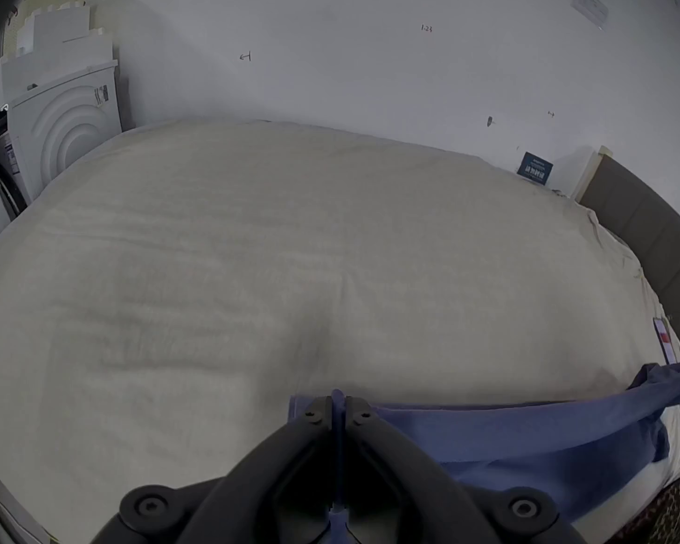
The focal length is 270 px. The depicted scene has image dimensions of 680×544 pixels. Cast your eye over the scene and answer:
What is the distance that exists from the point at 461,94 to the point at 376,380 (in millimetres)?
1065

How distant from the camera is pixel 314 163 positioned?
0.59 m

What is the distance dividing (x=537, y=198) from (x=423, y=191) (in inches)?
21.87

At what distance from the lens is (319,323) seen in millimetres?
283

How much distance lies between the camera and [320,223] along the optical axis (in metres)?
0.41

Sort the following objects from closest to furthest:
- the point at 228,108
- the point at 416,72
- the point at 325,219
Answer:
the point at 325,219
the point at 416,72
the point at 228,108

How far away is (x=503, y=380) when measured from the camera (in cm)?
26.0

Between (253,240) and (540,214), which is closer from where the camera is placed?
(253,240)

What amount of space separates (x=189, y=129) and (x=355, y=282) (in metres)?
0.84

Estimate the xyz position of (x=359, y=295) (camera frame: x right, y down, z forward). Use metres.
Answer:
(0.024, 0.029, 0.319)

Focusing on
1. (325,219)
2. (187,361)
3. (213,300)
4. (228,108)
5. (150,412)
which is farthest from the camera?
(228,108)

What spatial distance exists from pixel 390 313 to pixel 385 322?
0.046ft

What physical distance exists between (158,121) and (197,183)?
91.5 centimetres

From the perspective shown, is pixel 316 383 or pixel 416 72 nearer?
pixel 316 383

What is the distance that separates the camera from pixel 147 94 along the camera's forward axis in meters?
0.82

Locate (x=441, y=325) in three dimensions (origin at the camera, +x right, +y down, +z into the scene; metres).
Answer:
(0.124, 0.065, 0.304)

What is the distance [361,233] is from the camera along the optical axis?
40.5cm

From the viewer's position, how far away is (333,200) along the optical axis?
0.47m

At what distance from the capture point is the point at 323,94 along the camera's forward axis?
2.853ft

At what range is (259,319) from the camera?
276mm

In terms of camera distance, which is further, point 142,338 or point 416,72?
point 416,72

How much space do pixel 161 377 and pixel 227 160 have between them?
1.677ft

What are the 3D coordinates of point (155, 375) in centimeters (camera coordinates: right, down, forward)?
(-18.4, 10.1, 20.7)
